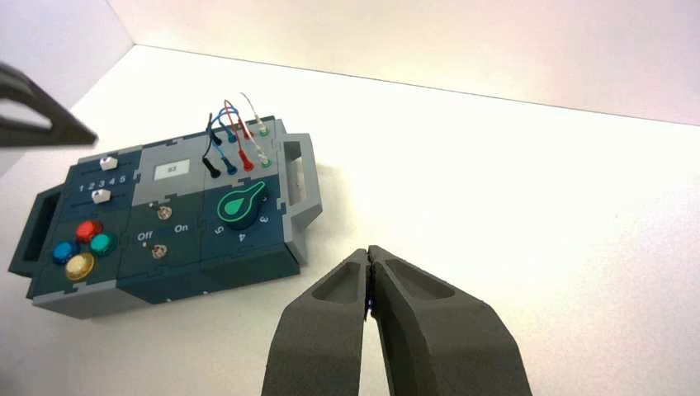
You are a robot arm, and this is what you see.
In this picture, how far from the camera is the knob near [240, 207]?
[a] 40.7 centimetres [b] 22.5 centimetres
[a]

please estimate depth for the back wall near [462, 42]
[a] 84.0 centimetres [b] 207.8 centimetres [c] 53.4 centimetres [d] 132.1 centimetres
[c]

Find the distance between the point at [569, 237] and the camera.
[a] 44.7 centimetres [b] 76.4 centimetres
[a]

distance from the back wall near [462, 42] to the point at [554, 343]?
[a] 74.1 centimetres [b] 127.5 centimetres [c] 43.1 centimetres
[c]

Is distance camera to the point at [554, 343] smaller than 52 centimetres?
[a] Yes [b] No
[a]

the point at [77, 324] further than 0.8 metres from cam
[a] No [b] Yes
[a]

